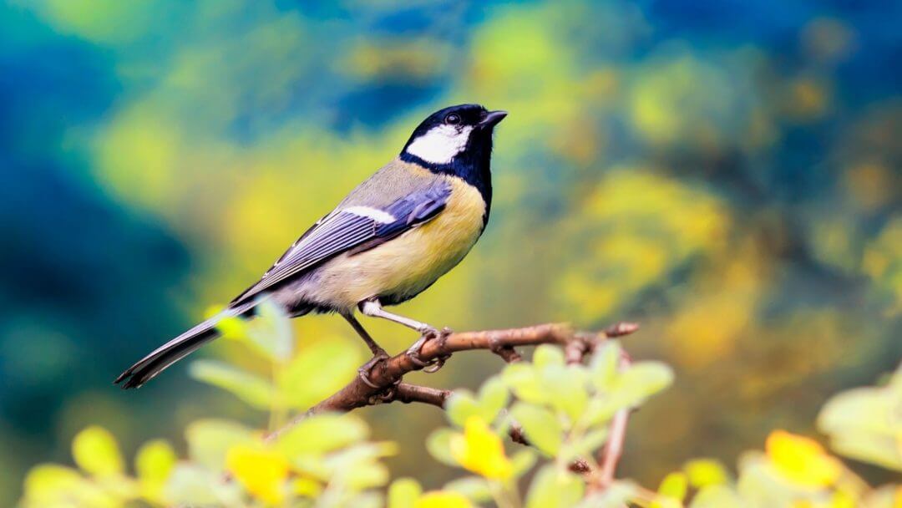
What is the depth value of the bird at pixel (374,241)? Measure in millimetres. 446 millimetres
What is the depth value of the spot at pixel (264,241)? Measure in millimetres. 555 millimetres
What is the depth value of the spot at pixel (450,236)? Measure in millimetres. 442 millimetres
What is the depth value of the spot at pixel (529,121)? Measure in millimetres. 557 millimetres
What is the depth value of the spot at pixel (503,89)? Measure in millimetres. 559 millimetres
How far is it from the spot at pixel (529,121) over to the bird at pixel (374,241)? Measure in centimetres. 13.4 centimetres
